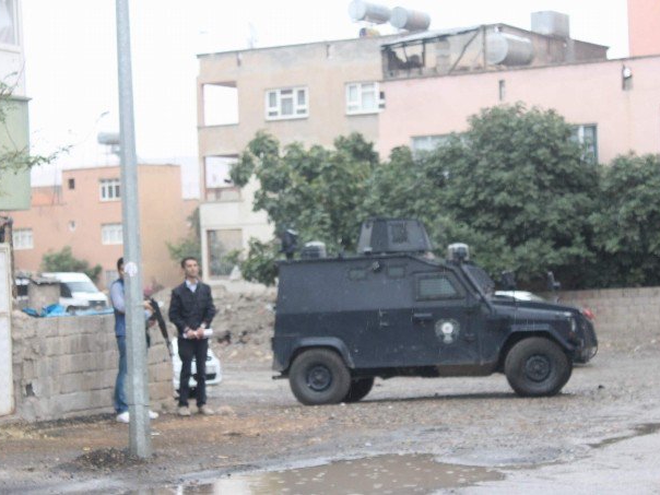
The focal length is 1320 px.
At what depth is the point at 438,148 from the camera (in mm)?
33993

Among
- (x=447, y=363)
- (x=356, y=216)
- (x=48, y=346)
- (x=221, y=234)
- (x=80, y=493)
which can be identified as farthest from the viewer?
(x=221, y=234)

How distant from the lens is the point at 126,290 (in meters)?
12.3

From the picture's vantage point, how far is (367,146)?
37.8 meters

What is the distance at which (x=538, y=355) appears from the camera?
58.4ft

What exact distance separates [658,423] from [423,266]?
4.88 metres

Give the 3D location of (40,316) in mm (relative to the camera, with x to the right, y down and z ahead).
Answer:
(-3489, 831, 15948)

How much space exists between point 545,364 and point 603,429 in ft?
12.9

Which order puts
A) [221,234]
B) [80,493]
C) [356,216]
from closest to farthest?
1. [80,493]
2. [356,216]
3. [221,234]

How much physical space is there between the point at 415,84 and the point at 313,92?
1641 centimetres

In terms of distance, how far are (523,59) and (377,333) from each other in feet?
79.3

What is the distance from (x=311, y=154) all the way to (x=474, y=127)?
168 inches

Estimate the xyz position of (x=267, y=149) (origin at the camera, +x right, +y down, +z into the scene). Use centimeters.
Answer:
(-167, -262, 3527)

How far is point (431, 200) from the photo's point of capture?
32803mm

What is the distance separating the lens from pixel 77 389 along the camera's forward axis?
1569cm

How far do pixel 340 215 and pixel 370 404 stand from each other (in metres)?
16.1

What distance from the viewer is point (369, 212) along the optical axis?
109ft

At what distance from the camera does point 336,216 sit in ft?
111

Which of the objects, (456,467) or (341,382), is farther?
(341,382)

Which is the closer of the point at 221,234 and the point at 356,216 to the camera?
the point at 356,216

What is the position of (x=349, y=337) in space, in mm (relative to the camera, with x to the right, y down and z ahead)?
(266, 1247, 18425)

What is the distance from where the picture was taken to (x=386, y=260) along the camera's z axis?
18.5 m

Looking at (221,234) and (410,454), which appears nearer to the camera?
(410,454)
